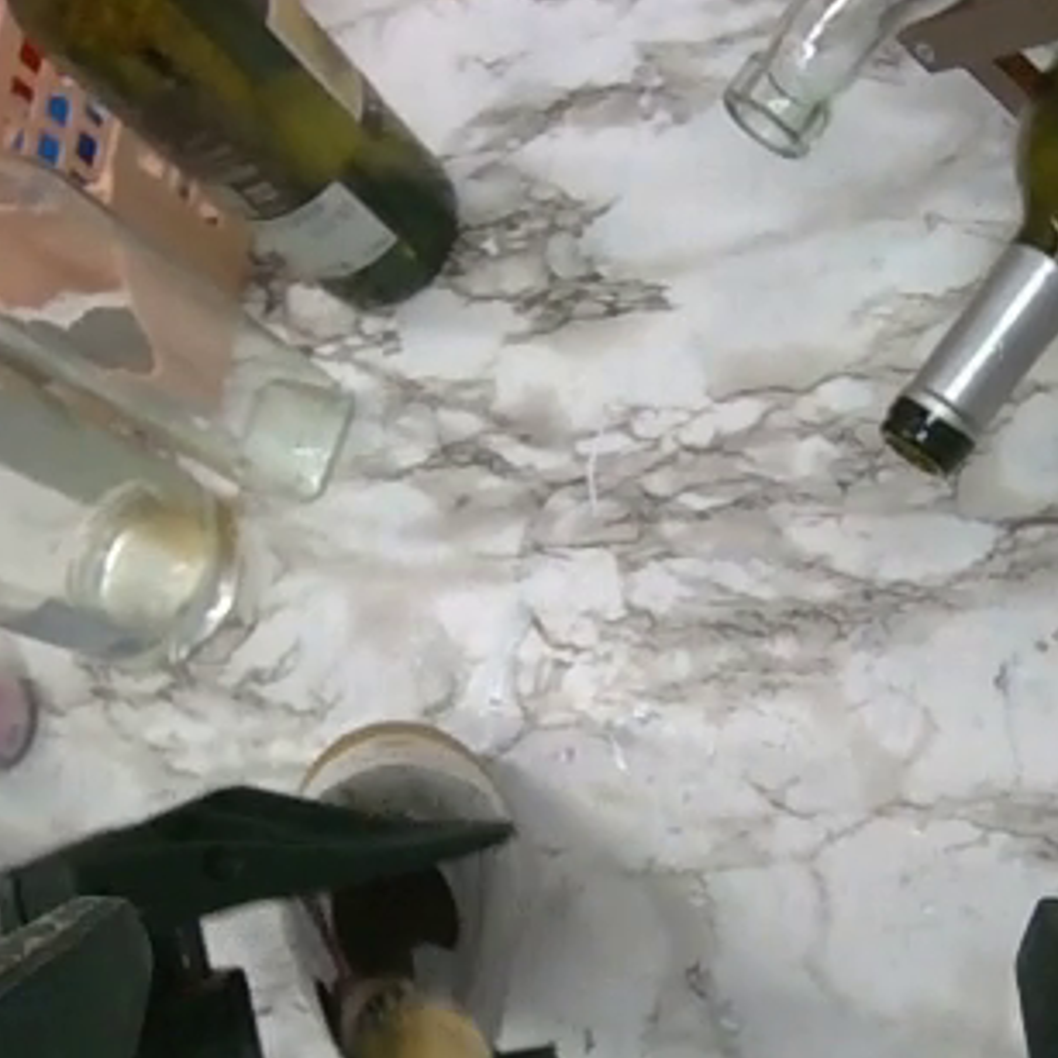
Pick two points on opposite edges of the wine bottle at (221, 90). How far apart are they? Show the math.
True size ≈ 6.7 cm
Edge pixels: (166, 152), (298, 7)
Size in the image = √((298 − 166)² + (152 − 7)²) = 196 px
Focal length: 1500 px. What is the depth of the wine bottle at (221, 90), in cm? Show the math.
Distance = focal length × true size ÷ size in the image = 1500 × 6.7 ÷ 196 = 51.3 cm
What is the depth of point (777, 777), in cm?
53.5
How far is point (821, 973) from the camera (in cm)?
51.6
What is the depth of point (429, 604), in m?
0.60
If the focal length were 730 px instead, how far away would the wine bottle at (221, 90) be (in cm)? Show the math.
Distance = focal length × true size ÷ size in the image = 730 × 6.7 ÷ 196 = 25.0 cm
